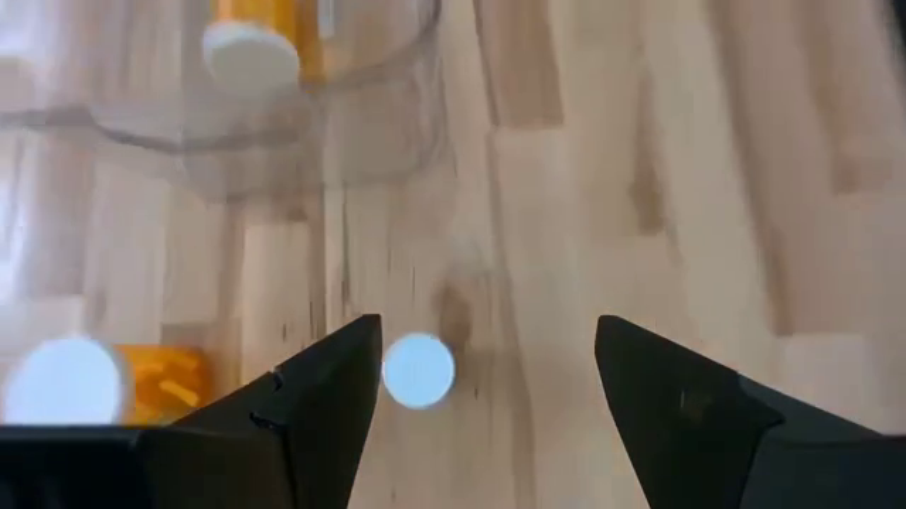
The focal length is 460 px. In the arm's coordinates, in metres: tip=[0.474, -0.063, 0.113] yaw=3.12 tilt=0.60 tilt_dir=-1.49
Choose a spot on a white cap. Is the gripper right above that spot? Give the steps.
White cap: pixel (419, 365)
Going straight down, the gripper lands at: (494, 355)
Offset right in the image ≈ -0.028 m
Offset up in the image ≈ -0.006 m
Image right, in the arm's axes = (cos(yaw), sin(yaw)) = (cos(3.12), sin(3.12)) = (-1.000, 0.022)
Image up, in the arm's axes = (-sin(yaw), cos(yaw)) = (-0.022, -1.000)
Move = offset right × image right + offset up × image up = -0.028 × (-1.000, 0.022) + (-0.006) × (-0.022, -1.000) = (0.028, 0.005) m
New position = tip + move = (0.474, -0.063) + (0.028, 0.005) = (0.502, -0.058) m
Length of the move = √(0.028² + 0.005²) = 0.028 m
Lined up (within 0.02 m)? 0.028 ≥ 0.02, so no
